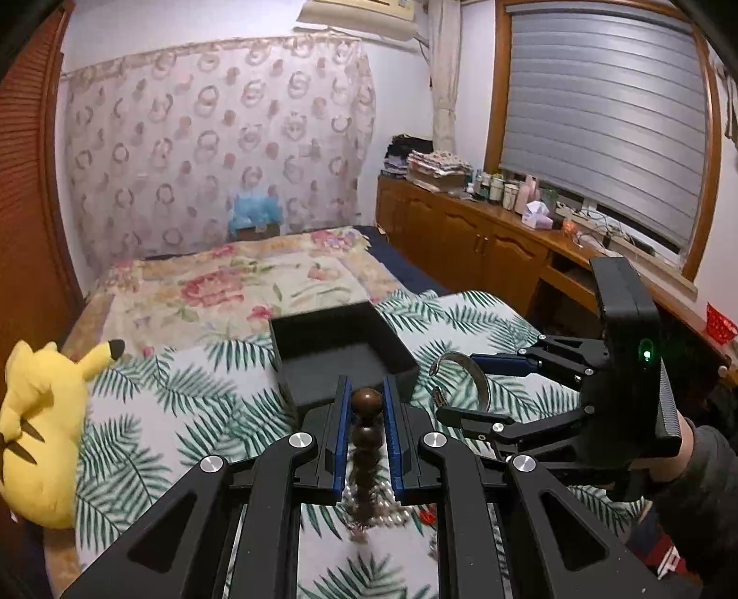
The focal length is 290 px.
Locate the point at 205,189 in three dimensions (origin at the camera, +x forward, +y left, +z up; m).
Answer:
(1.664, 1.118, 0.765)

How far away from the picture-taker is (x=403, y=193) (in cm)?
200.3

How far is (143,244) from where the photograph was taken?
5.171 ft

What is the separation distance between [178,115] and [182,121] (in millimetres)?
62

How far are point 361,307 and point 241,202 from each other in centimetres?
187.0

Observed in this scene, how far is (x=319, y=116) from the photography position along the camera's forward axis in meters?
1.759

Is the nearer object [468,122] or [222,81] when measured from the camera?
[222,81]

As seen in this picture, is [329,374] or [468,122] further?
[468,122]

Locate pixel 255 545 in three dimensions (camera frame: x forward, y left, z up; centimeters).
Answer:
(3.9, 2.3, -4.9)

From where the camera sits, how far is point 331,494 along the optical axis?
0.207 ft

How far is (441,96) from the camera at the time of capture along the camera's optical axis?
1742mm

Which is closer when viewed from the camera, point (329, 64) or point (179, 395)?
point (179, 395)

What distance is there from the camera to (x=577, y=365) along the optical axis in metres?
0.173

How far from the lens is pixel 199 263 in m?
1.172

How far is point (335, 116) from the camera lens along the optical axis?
1806 mm

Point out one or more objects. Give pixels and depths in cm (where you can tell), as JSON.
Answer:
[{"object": "yellow plush toy", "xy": [38, 425]}, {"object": "open black box", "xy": [340, 354], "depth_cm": 36.1}]

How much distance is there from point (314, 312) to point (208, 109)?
1.925 meters

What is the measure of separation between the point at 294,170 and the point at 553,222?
5.673 feet
